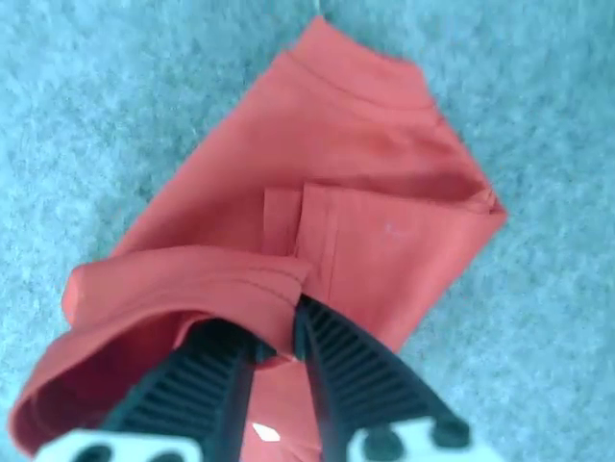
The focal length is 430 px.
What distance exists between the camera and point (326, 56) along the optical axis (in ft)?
0.608

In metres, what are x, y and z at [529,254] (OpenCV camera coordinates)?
(0.104, 0.010, 0.202)

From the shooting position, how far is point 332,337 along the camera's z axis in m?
0.108

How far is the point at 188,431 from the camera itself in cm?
8.0

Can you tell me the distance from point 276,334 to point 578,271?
6.23 inches

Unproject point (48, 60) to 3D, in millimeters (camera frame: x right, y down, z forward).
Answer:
(-124, -83, 209)

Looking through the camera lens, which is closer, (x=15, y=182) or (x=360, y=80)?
(x=360, y=80)

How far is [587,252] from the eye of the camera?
200mm

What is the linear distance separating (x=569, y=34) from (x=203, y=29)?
0.164 metres

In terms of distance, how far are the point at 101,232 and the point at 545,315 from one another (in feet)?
0.712

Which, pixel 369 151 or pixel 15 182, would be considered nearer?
pixel 369 151

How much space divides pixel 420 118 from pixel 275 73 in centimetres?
6.5

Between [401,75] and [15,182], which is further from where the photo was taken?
[15,182]

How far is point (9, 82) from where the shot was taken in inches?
8.32

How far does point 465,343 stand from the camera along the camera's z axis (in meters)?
0.208

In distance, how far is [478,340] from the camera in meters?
0.208

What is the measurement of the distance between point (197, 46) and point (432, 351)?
18.2 cm

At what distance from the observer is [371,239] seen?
18.5 cm

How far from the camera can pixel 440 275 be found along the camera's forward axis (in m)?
0.183

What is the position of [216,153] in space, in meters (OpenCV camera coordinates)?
(-0.039, -0.034, 0.188)

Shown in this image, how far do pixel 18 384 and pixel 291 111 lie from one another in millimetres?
198
